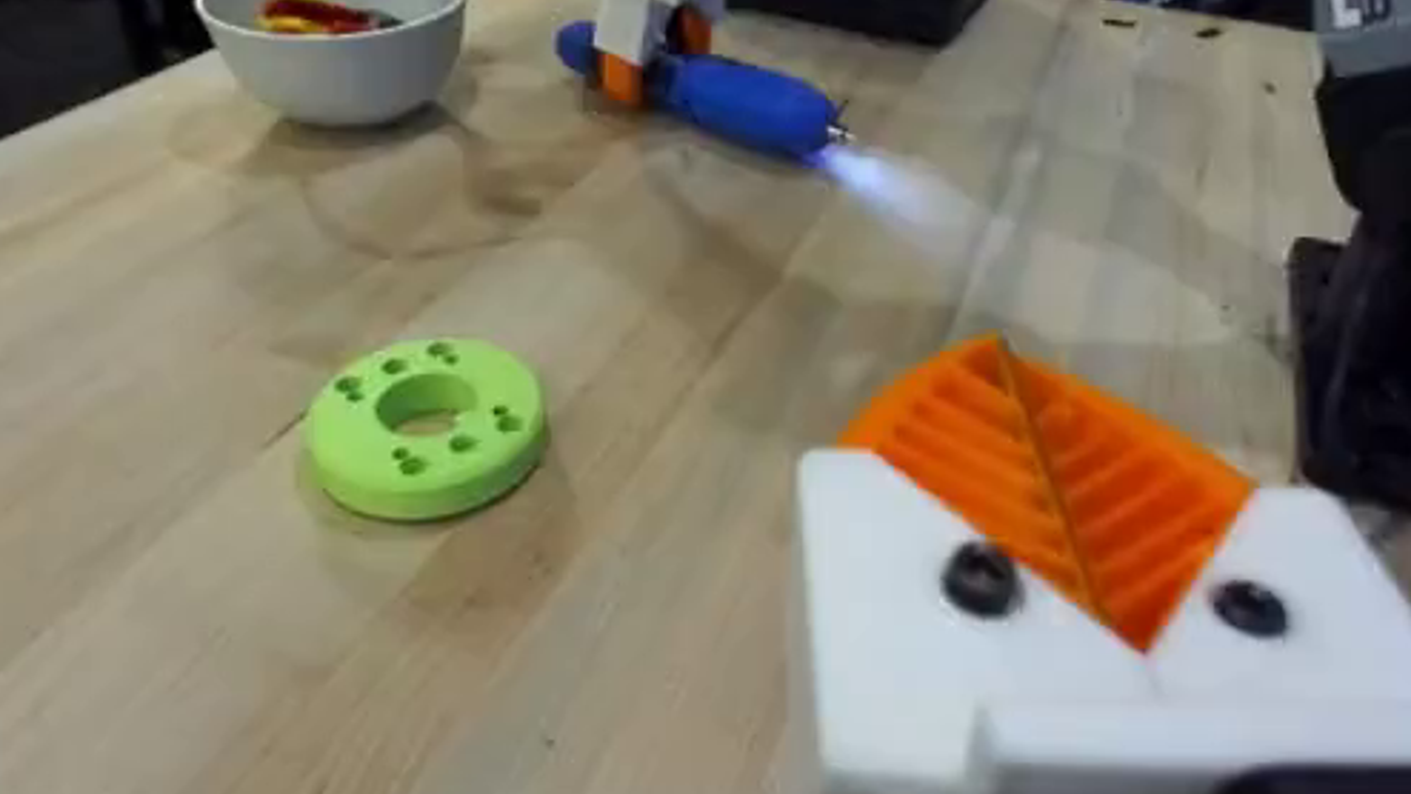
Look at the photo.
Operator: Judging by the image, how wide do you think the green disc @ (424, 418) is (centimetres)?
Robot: 8.7 cm.
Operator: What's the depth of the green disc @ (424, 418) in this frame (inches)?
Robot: 16.4 in.
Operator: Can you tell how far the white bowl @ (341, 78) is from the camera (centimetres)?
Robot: 57.6 cm.
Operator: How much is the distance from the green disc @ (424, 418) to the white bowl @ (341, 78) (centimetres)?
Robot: 25.5 cm.
